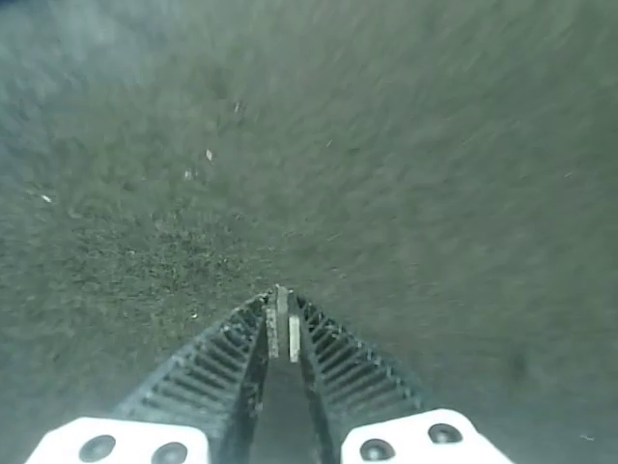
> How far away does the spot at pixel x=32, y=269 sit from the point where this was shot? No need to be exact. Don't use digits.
fourteen centimetres
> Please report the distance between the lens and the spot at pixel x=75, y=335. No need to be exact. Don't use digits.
fourteen centimetres
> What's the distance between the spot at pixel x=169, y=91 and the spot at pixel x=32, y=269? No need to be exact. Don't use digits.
seven centimetres
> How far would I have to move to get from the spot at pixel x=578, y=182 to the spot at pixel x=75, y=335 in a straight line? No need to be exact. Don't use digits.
eighteen centimetres
